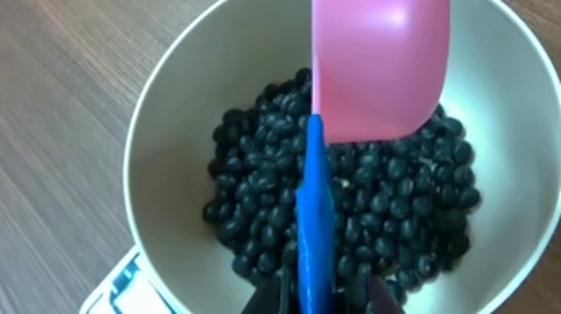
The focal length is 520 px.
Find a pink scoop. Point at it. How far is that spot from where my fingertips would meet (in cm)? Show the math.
Where the fingertips would meet: at (325, 301), depth ~ 9.5 cm
Pink scoop: at (381, 15), depth ~ 12.7 cm
Forward = object depth - fingertip depth = 12.7 - 9.5 = 3.2 cm
Right of the fingertips ~ 1.3 cm
Down from the fingertips ~ -5.8 cm
Distance = sqrt(forward**2 + right**2 + down**2) = sqrt(3.2**2 + 1.3**2 + (-5.8)**2) = 6.8 cm
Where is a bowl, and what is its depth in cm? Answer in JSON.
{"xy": [241, 49], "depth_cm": 25.1}
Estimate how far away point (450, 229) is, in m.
0.23
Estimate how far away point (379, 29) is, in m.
0.13
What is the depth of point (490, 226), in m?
0.22
